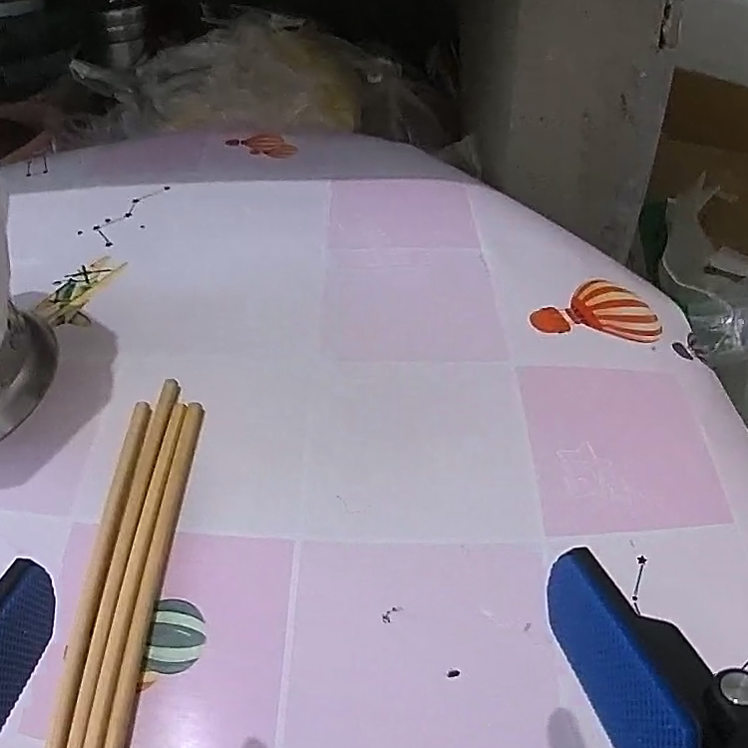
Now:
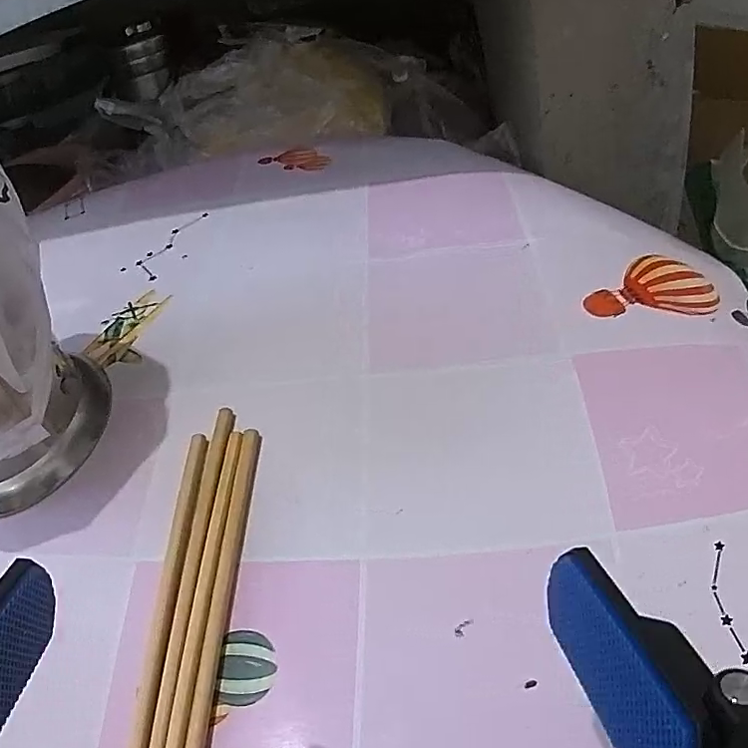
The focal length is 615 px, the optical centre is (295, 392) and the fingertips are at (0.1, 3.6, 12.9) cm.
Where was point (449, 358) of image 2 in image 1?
[396, 355]
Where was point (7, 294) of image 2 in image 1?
out of view
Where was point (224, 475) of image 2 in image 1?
[165, 446]
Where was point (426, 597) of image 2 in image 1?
[358, 582]
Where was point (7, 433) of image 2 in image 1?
out of view
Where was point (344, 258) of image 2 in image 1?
[302, 247]
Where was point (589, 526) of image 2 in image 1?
[520, 529]
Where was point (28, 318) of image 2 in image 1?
out of view
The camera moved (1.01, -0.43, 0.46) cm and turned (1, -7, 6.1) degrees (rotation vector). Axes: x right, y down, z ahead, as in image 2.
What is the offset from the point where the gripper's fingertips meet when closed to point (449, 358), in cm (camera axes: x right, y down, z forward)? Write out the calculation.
Match in image 1: (396, 355)
Lens distortion: too large to triangulate
Estimated depth ≈ 29.4 cm
Right of the camera ≈ 7.5 cm
Down from the camera ≈ -1.7 cm
Offset = (right, down, depth) - fingertips = (7.5, -1.7, 29.4) - (0.1, 3.6, 12.9) = (7.4, -5.3, 16.5) cm
Between the fingers? no
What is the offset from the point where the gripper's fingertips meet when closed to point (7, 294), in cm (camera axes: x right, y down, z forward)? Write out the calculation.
Match in image 1: out of view, so can't triangulate
Estimated depth ≈ 23.4 cm
Right of the camera ≈ -12.0 cm
Down from the camera ≈ -4.1 cm
Offset = (right, down, depth) - fingertips = (-12.0, -4.1, 23.4) - (0.1, 3.6, 12.9) = (-12.1, -7.7, 10.5) cm
Between the fingers? no
